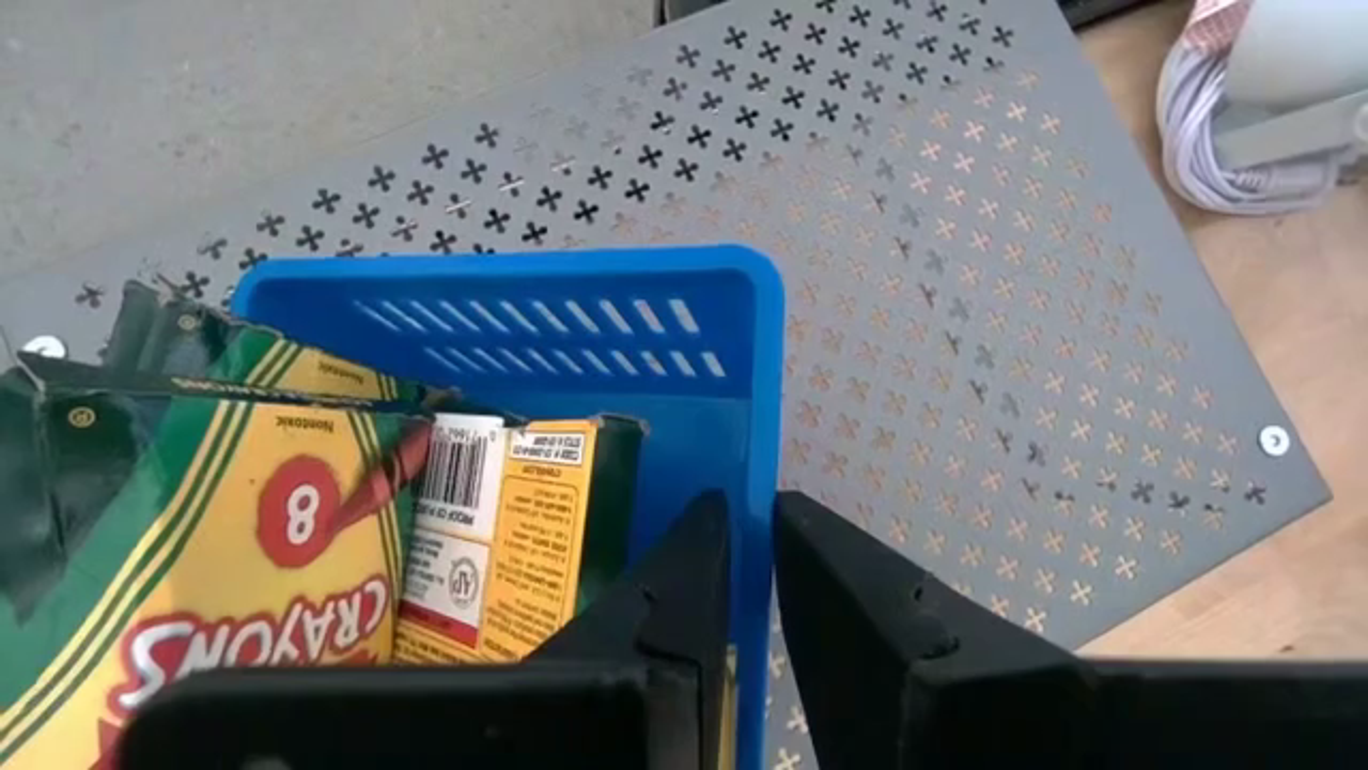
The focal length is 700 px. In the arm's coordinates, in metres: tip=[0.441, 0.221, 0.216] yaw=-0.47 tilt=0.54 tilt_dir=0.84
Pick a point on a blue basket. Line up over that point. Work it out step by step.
Blue basket: pixel (610, 351)
Where the gripper would land: (685, 514)
Offset right in the image ~ -0.023 m
Offset up in the image ~ 0.033 m
Image right, in the arm's axes = (cos(yaw), sin(yaw)) = (cos(-0.47), sin(-0.47)) = (0.892, -0.453)
Image up, in the arm's axes = (-sin(yaw), cos(yaw)) = (0.453, 0.892)
Move = offset right * image right + offset up * image up = -0.023 * (0.892, -0.453) + 0.033 * (0.453, 0.892) = (-0.006, 0.040) m
Target = tip + move = (0.441, 0.221) + (-0.006, 0.040) = (0.435, 0.261) m
Length of the move = sqrt((-0.006)**2 + 0.040**2) = 0.040 m
Lined up already (within 0.02 m)? 0.040 >= 0.02, so no
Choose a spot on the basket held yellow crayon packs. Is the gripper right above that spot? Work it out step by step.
Basket held yellow crayon packs: pixel (281, 544)
Where the gripper would land: (685, 514)
Offset right in the image ~ -0.071 m
Offset up in the image ~ -0.004 m
Image right, in the arm's axes = (cos(yaw), sin(yaw)) = (cos(-0.47), sin(-0.47)) = (0.892, -0.453)
Image up, in the arm's axes = (-sin(yaw), cos(yaw)) = (0.453, 0.892)
Move = offset right * image right + offset up * image up = -0.071 * (0.892, -0.453) + (-0.004) * (0.453, 0.892) = (-0.065, 0.029) m
Target = tip + move = (0.441, 0.221) + (-0.065, 0.029) = (0.376, 0.250) m
Length of the move = sqrt((-0.065)**2 + 0.029**2) = 0.071 m
Lined up (within 0.02 m)? 0.071 >= 0.02, so no
